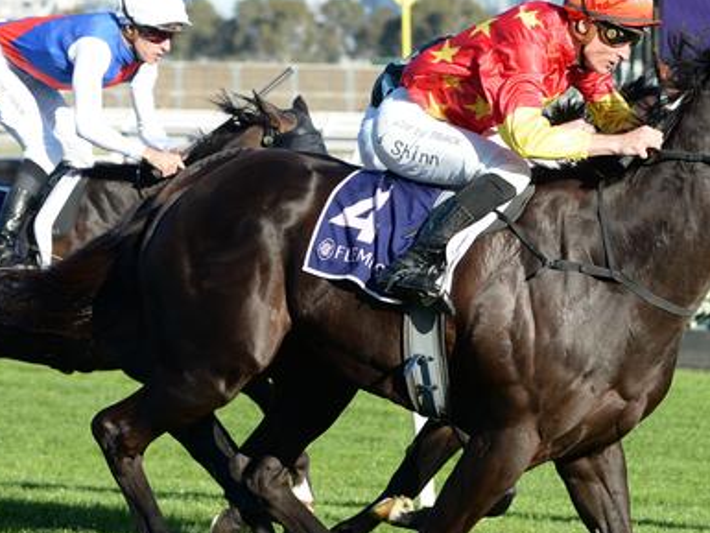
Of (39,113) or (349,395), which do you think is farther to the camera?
(39,113)

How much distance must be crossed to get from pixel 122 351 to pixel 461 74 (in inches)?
76.4

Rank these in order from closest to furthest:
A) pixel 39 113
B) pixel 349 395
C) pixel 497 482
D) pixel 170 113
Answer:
pixel 497 482 < pixel 349 395 < pixel 39 113 < pixel 170 113

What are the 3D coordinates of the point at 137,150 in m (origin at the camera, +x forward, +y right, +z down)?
(14.24, -0.78, -0.42)

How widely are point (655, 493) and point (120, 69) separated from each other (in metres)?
4.62

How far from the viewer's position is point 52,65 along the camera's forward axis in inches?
599

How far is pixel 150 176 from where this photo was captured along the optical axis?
48.8ft

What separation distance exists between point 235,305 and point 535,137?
146cm

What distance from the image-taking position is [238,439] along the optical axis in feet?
71.9

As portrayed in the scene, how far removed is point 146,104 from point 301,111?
0.87 meters

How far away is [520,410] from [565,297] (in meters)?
0.35

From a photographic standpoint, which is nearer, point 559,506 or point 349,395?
point 349,395

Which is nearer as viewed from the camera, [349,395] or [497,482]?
[497,482]

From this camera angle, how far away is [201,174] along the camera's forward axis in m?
12.7

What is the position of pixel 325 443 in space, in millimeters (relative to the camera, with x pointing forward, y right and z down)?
(21625, -161, 964)

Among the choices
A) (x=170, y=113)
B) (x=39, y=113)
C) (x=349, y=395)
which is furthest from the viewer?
(x=170, y=113)

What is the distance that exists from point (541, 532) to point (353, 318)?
3791 mm

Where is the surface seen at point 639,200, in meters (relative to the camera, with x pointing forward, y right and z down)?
(11.08, 0.79, -0.19)

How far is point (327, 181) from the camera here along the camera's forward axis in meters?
11.9

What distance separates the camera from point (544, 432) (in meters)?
10.7

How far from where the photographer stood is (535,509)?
16935 millimetres

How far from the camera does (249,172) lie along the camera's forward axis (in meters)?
12.2

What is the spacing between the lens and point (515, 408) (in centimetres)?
1072
